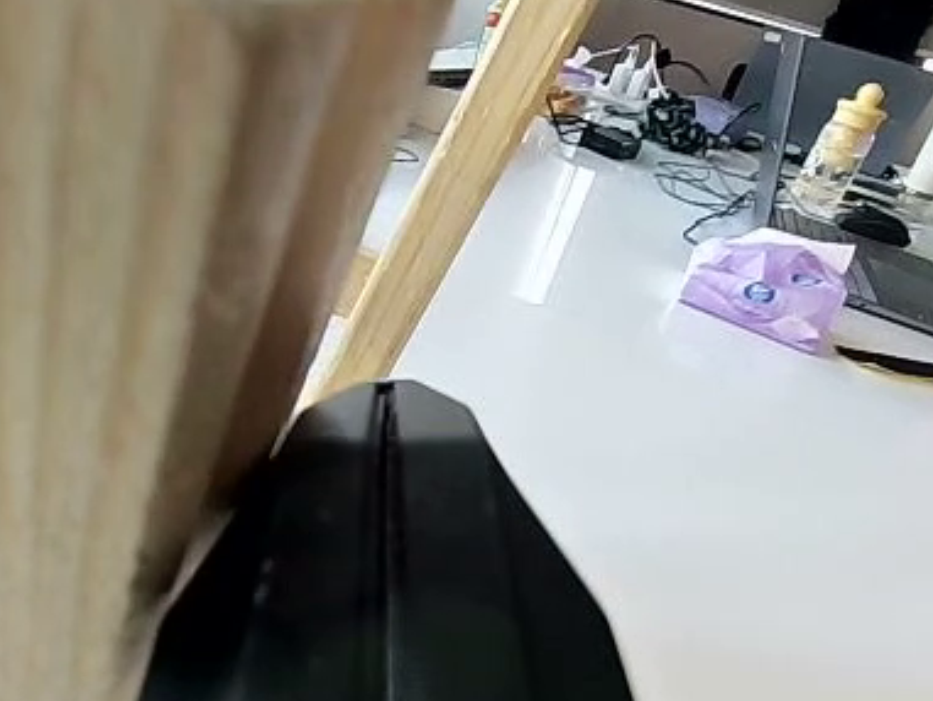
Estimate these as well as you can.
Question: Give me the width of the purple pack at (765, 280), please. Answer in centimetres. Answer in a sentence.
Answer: Side to side, the width of the purple pack at (765, 280) is about 9.0 centimetres.

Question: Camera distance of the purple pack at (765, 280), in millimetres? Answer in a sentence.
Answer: The depth of the purple pack at (765, 280) is 648 millimetres.

